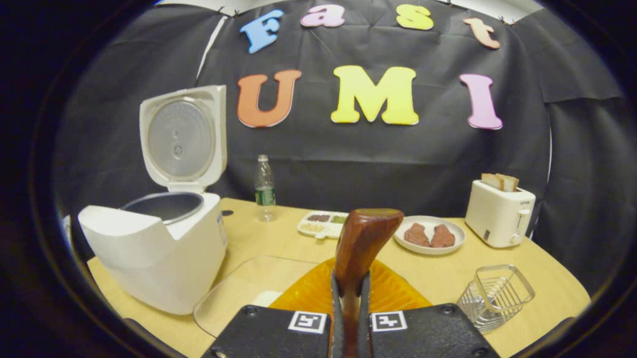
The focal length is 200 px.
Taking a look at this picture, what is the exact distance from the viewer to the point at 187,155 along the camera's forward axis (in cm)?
36.4

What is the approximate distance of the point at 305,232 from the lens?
0.544 metres

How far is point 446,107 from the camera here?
0.671 m

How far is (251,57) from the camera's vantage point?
0.842 meters

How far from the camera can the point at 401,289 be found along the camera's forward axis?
8.1 centimetres

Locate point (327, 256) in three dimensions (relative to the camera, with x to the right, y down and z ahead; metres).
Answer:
(0.017, 0.203, 0.424)

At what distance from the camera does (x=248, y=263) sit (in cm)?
38.2

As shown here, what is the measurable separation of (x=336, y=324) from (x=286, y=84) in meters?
0.985

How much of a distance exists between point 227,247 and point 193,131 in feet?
1.100

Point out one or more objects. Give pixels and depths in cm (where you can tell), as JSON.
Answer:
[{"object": "wooden table", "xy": [270, 245], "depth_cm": 48.3}, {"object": "clear dish", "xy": [239, 287]}, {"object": "white toaster", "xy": [498, 217], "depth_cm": 33.6}, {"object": "cooker", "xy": [153, 257]}, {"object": "wooden spoon", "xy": [363, 242], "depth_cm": 8.5}, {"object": "water bottle", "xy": [265, 186]}]

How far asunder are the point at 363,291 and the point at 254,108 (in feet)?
3.225

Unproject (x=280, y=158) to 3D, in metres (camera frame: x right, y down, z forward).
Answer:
(-0.174, -0.103, 0.878)

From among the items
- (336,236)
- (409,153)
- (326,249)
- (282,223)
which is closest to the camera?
(326,249)

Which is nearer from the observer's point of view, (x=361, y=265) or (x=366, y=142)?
(x=361, y=265)

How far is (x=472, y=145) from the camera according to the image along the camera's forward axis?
664mm

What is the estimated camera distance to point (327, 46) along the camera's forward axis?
0.766 meters

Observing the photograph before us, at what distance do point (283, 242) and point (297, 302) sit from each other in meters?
0.450

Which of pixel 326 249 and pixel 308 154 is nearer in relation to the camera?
pixel 326 249
